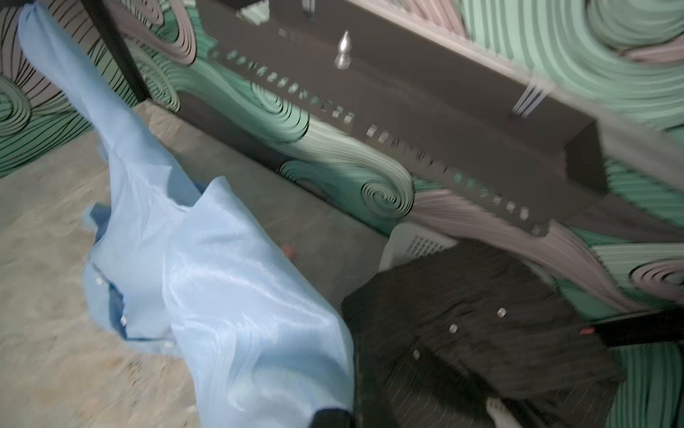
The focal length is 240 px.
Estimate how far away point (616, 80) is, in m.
0.244
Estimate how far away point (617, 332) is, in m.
0.427
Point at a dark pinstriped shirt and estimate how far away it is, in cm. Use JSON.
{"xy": [477, 334], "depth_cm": 44.5}
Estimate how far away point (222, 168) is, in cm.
59.6
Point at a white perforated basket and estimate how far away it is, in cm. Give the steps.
Pixel: (419, 241)
Edge pixels: (406, 221), (418, 257)
Size in pixels = sqrt((418 - 406)**2 + (257 - 221)**2) = 38 px
Actual size ~ 7.7 cm
Depth = focal length * actual size / size in pixels = 240 * 7.7 / 38 = 48.6 cm
